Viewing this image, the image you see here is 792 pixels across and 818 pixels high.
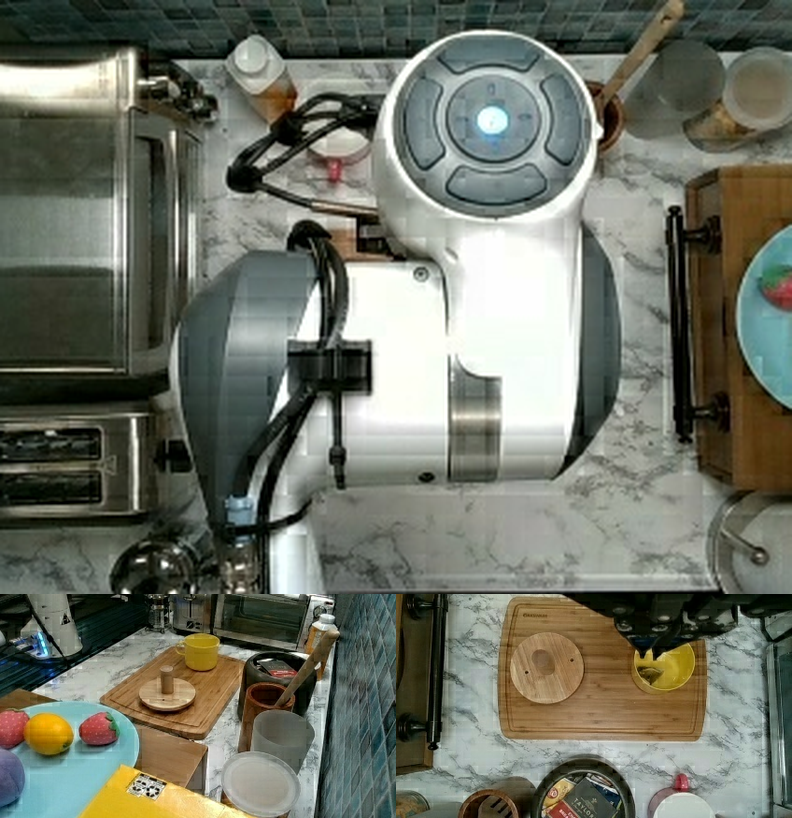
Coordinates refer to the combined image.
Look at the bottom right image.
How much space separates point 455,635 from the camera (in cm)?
61.2

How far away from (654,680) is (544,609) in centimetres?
27.2

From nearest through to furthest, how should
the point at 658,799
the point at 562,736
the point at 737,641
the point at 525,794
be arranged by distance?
the point at 525,794 < the point at 658,799 < the point at 562,736 < the point at 737,641

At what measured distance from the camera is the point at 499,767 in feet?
1.91

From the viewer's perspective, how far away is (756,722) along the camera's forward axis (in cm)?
60.5

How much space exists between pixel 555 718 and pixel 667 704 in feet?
0.75

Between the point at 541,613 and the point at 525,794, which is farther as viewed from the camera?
the point at 541,613

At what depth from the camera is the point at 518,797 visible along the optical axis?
45.9cm

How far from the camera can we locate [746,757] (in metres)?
0.60

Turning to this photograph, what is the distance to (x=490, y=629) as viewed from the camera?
24.18 inches

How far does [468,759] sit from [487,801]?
0.13 m

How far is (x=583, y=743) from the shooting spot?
589 mm

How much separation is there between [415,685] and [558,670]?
0.26 metres

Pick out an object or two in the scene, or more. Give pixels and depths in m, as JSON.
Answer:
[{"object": "white marble counter", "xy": [466, 748], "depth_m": 0.584}, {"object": "lid", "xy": [548, 667], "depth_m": 0.513}, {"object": "rectangular wooden cutting board", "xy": [606, 710], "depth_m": 0.580}, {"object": "yellow cup", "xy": [676, 668], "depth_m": 0.576}, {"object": "tea bag", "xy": [650, 674], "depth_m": 0.565}, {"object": "tea container", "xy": [583, 763], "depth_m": 0.455}]

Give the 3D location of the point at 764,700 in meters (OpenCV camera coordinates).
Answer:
(0.350, -0.005, 0.610)

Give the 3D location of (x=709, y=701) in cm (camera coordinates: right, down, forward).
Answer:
(23.2, -0.3, 60.6)

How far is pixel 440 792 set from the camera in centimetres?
57.5

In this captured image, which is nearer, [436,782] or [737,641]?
[436,782]
